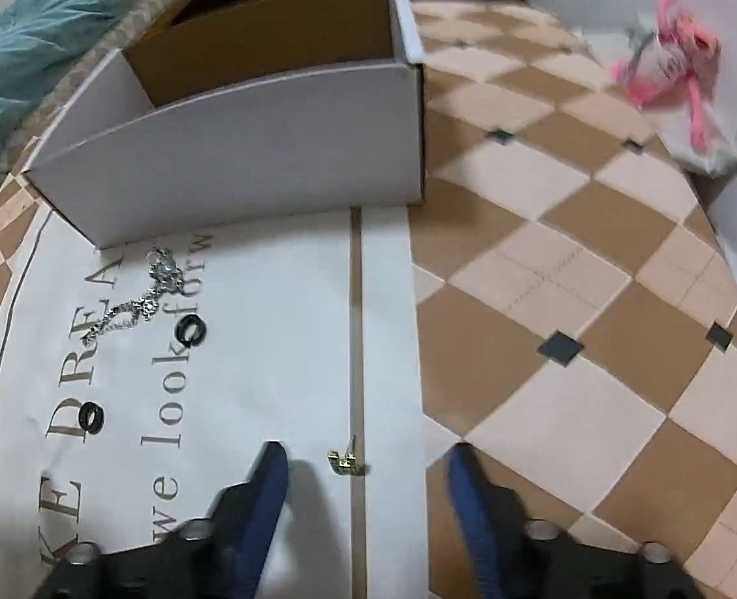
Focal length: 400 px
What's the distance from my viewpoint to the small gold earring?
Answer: Approx. 12.6 centimetres.
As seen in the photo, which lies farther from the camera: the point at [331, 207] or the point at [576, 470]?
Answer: The point at [331, 207].
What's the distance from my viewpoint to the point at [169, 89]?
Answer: Approx. 22.3 centimetres.
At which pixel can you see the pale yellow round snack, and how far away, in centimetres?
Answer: I can't find the pale yellow round snack in this picture.
